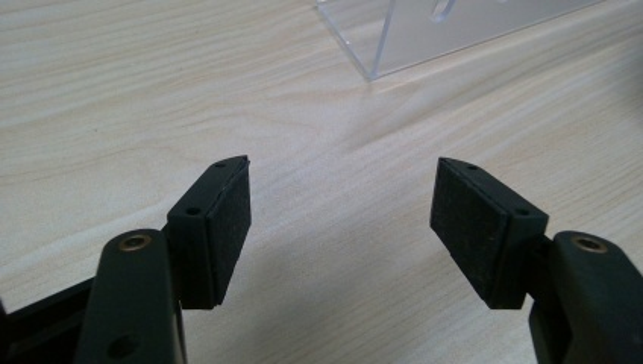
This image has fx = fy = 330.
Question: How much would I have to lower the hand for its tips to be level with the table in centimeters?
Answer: The tips are 2.7 centimetres up.

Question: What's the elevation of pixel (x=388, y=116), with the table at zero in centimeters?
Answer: Its height is 0.0 centimetres.

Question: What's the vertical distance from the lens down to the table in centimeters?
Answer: The camera is at 12.6 centimetres.

